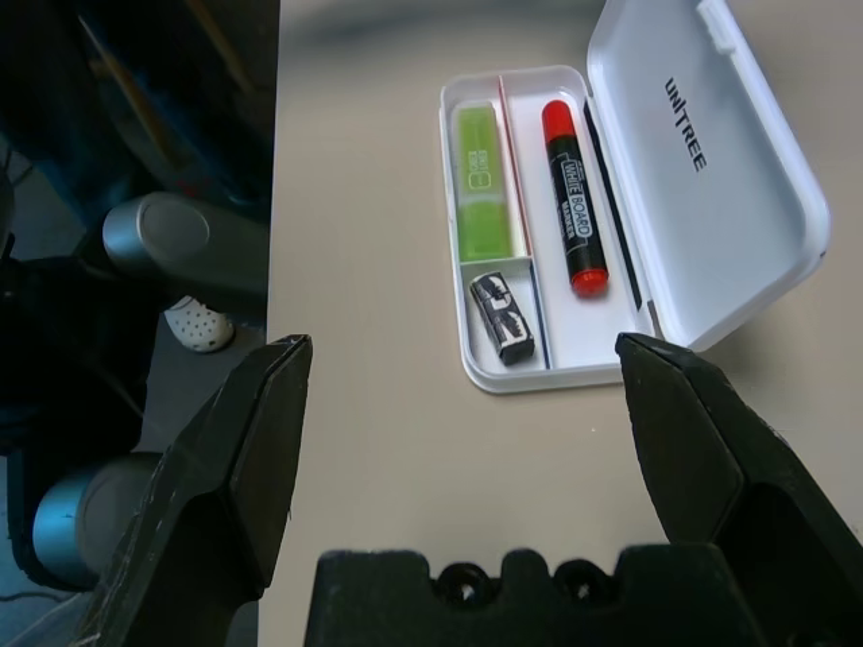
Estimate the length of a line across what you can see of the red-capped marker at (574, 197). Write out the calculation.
Physical span ≈ 1.6 cm
Endpoints: (557, 201), (590, 195)
Span in pixels = √((590 − 557)² + (201 − 195)²) = 34 px
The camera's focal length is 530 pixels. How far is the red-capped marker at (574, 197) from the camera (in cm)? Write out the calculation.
Depth = focal length × physical span / span in pixels = 530 × 1.6 / 34 = 24.9 cm
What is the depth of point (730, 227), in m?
0.203
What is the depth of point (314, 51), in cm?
34.9
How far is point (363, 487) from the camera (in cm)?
22.3
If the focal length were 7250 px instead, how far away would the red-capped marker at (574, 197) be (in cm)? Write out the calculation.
Depth = focal length × physical span / span in pixels = 7250 × 1.6 / 34 = 341.2 cm
